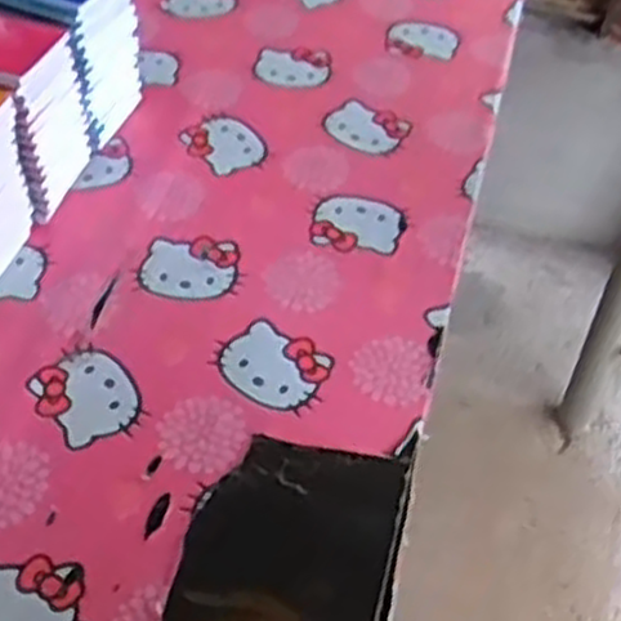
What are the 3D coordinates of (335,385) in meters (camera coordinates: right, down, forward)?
(0.019, 0.057, 0.750)

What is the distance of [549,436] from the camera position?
1954mm

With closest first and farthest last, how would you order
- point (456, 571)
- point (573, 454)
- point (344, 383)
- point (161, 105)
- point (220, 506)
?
point (220, 506) → point (344, 383) → point (161, 105) → point (456, 571) → point (573, 454)

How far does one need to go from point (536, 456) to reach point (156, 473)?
1.352m

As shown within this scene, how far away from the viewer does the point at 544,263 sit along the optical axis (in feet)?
7.359

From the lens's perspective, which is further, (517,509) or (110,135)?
(517,509)

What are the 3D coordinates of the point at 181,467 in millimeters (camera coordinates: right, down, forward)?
(-90, 109, 686)

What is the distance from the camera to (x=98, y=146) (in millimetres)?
922

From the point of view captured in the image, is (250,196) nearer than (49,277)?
No

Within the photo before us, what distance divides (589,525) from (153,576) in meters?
1.365

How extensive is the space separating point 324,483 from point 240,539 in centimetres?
7.4

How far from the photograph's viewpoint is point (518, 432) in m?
1.958

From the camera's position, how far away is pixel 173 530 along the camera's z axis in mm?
648

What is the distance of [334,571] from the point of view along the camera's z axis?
0.638 m

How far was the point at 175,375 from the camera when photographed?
0.744 m

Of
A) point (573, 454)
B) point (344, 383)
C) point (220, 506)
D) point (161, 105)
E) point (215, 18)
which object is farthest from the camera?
point (573, 454)

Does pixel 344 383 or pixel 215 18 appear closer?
pixel 344 383

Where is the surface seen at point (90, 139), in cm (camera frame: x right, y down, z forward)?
(-20.3, -15.8, 90.4)

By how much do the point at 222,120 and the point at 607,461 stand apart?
1.234 m

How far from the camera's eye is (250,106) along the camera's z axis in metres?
1.002

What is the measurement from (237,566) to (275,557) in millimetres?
26

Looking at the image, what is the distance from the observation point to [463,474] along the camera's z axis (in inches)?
72.32

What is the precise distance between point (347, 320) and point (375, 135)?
0.263 m
